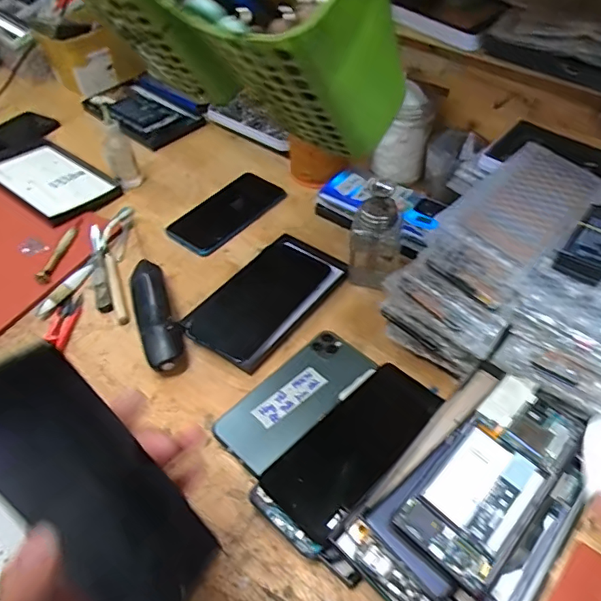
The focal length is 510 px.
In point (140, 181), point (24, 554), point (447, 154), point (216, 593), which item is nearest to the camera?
point (24, 554)

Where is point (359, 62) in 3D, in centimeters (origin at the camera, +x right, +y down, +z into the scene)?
(2.9, -11.7, 25.1)

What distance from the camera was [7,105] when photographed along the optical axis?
0.794m

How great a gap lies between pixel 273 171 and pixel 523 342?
424 mm

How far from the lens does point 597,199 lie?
44.7 centimetres

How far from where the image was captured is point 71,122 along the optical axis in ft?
2.660

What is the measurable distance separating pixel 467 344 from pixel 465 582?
17.6 cm

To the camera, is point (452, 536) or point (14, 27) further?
point (14, 27)

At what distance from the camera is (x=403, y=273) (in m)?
0.449

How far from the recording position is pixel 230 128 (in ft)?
2.525

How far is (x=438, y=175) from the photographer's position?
0.618 m

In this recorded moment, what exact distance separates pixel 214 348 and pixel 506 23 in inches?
16.40

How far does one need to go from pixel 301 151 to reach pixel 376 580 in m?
0.497

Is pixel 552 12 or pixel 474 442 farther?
pixel 552 12

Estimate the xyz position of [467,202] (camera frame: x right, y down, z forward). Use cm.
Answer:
(14.9, -8.7, 44.7)

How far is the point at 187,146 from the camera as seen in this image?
29.36 inches

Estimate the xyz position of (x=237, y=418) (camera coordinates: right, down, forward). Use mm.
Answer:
(-56, 107, 468)

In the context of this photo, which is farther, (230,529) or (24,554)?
(230,529)

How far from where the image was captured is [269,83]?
0.855 feet

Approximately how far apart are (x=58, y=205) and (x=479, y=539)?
2.183 feet

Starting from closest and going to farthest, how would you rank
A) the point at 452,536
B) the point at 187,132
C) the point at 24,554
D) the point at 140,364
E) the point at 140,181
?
the point at 24,554 → the point at 452,536 → the point at 140,364 → the point at 140,181 → the point at 187,132

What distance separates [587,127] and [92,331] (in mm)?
567

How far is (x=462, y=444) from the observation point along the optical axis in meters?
0.379
